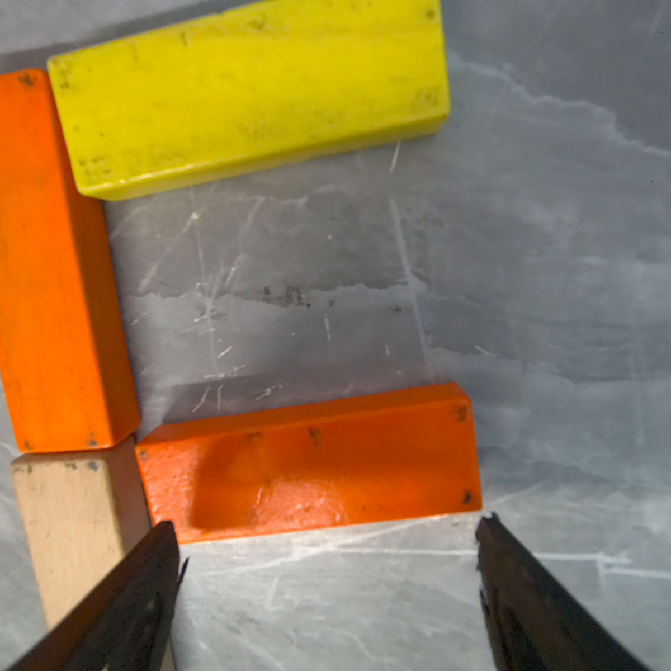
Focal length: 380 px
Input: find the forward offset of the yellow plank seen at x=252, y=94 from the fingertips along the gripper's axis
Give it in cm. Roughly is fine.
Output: 4
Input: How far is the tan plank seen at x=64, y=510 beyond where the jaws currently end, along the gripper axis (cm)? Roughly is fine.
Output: 1
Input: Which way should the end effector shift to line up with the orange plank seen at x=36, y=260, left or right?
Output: left
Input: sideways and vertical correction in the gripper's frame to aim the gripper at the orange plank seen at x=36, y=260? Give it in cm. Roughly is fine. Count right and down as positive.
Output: (-8, -6)
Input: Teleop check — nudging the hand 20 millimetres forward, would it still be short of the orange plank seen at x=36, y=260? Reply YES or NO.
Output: YES
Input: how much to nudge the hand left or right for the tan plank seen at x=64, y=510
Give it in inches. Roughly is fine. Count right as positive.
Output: -3
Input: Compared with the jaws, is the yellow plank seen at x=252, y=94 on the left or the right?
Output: left
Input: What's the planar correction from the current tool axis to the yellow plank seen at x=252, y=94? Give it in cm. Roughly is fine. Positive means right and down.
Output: (-2, -9)
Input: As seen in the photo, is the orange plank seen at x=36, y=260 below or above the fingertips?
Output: above
